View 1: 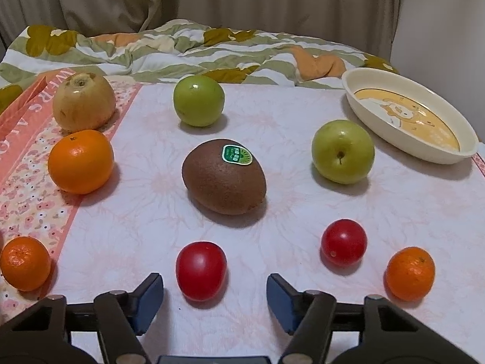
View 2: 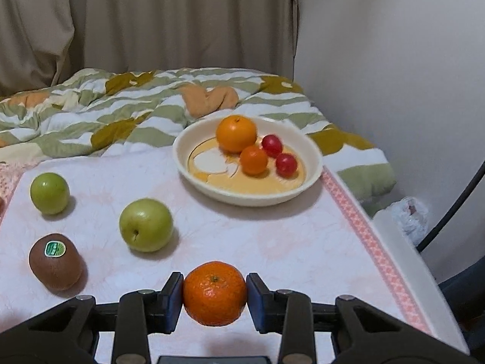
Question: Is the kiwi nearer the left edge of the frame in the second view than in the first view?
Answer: yes

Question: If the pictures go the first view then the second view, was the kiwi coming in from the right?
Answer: yes

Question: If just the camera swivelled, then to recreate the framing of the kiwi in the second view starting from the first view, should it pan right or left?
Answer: right

